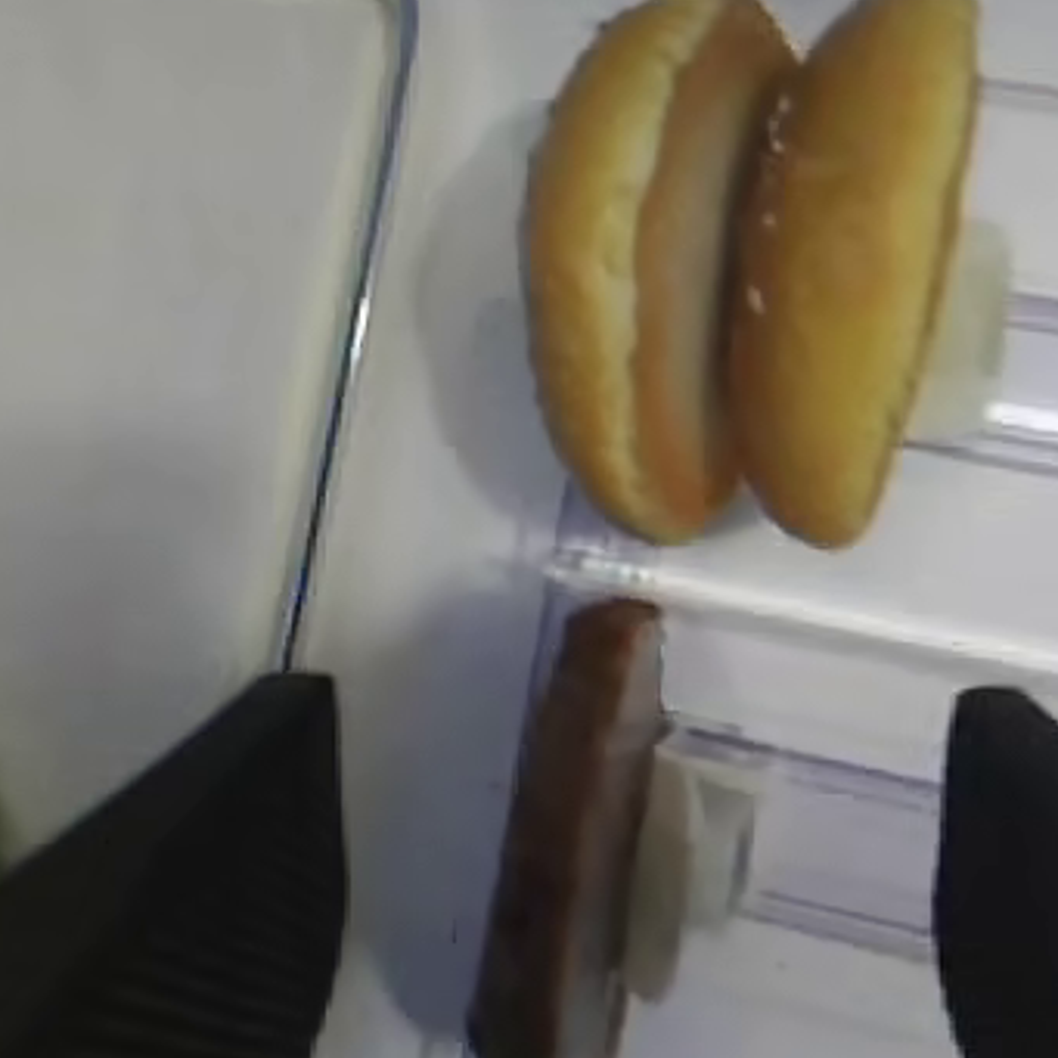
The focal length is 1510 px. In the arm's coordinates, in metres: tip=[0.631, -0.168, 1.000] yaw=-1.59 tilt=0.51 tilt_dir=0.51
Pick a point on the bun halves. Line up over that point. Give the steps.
Bun halves: pixel (749, 259)
Where the gripper would land: (907, 628)
Gap right in the image ≈ -0.015 m
Gap up in the image ≈ 0.062 m
Image right, in the arm's axes = (cos(yaw), sin(yaw)) = (cos(-1.59), sin(-1.59)) = (-0.019, -1.000)
Image up, in the arm's axes = (-sin(yaw), cos(yaw)) = (1.000, -0.019)
Move = gap right × image right + gap up × image up = -0.015 × (-0.019, -1.000) + 0.062 × (1.000, -0.019) = (0.062, 0.014) m
Target = tip + move = (0.631, -0.168) + (0.062, 0.014) = (0.693, -0.154) m
Distance to move = √(0.062² + 0.014²) = 0.064 m
Already lined up (within 0.02 m)? 0.064 ≥ 0.02, so no
